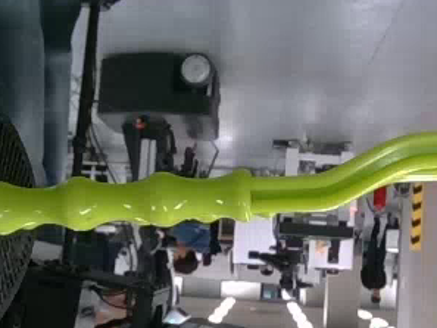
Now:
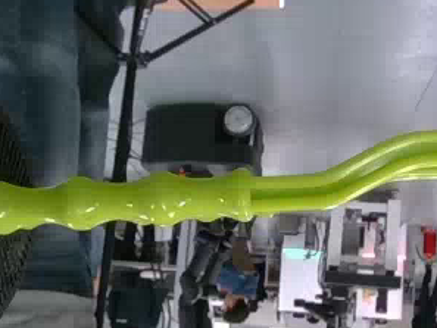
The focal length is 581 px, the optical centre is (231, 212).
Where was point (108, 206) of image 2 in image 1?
moved
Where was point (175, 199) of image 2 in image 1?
moved
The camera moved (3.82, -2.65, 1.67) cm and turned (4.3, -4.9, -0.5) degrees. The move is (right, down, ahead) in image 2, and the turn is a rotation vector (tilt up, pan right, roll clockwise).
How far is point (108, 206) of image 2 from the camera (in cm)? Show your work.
Same point in image 1: it moved, so can't triangulate
Estimated depth ≈ 16.5 cm
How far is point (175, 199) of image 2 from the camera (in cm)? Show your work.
Same point in image 1: it moved, so can't triangulate
Estimated depth ≈ 16.6 cm
